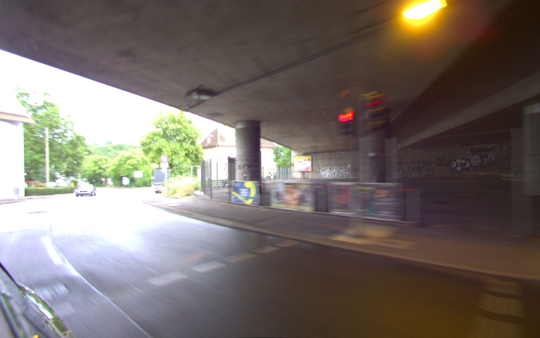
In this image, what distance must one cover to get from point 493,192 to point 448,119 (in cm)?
777

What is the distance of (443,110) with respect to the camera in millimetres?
19467

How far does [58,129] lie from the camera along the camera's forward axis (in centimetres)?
4604

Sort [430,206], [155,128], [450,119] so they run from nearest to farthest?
[430,206] < [450,119] < [155,128]

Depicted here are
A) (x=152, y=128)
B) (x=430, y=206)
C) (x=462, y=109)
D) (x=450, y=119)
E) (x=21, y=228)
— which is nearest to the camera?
(x=21, y=228)

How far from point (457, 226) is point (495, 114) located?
518 inches

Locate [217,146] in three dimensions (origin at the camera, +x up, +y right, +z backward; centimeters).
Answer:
(386, -904, -5283)

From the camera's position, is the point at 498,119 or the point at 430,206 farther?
the point at 498,119

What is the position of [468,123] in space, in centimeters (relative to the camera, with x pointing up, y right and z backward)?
(285, 1330, -1842)

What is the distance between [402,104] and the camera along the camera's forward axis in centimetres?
1353

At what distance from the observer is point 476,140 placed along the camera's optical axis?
31863mm

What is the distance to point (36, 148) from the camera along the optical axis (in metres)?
43.7

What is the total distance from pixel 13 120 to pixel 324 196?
1501 inches

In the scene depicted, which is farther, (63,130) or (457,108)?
(63,130)

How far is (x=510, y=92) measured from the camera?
44.2ft

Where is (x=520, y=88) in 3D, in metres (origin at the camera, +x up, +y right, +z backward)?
(3.49, 11.53, -12.69)

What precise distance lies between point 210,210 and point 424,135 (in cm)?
2620

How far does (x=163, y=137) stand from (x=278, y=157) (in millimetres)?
24631

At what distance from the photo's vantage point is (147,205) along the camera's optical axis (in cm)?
1669

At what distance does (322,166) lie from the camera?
159 feet

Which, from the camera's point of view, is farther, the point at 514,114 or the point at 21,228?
the point at 514,114

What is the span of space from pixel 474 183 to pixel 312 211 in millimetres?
22606

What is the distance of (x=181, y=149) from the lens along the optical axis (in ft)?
150
